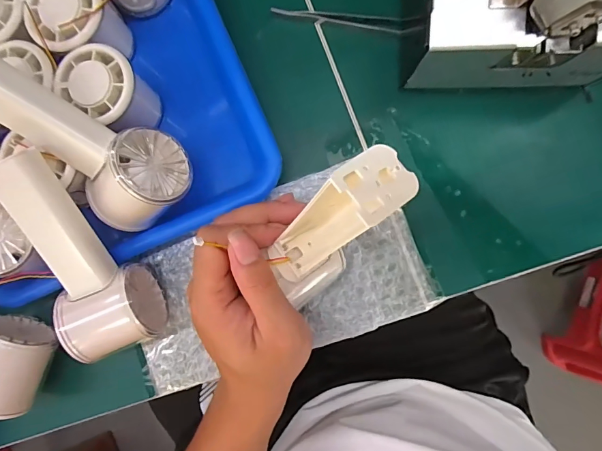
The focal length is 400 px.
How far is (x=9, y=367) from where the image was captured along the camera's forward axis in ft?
0.894

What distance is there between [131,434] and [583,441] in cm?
115.9

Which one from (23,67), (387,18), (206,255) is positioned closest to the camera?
(206,255)

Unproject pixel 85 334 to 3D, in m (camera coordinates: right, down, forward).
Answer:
(-0.149, 0.076, 0.264)

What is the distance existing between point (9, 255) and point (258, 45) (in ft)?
0.782

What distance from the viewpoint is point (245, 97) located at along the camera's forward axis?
0.288 meters

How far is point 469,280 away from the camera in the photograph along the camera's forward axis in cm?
30.0

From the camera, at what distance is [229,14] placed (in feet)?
1.015

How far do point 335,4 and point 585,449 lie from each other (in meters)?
1.232

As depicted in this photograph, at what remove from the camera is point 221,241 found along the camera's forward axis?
0.722ft

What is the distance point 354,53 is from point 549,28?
125mm

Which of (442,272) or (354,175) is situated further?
(442,272)

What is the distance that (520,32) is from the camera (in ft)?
0.747

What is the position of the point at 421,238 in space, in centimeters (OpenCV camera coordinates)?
(8.7, 0.9, 30.2)

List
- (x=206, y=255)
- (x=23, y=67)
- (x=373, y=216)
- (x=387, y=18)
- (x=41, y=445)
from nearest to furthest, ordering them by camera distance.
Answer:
(x=373, y=216) → (x=206, y=255) → (x=23, y=67) → (x=387, y=18) → (x=41, y=445)

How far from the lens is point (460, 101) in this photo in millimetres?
306

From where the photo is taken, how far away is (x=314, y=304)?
0.304 m

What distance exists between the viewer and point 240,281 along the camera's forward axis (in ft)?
0.724

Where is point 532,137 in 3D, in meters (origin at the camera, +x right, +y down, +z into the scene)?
(0.167, -0.063, 0.309)

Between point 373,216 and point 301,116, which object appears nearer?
point 373,216

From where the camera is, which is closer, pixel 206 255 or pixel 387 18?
pixel 206 255

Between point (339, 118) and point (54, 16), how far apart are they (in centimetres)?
21.2

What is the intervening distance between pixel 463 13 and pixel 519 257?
16.8 cm
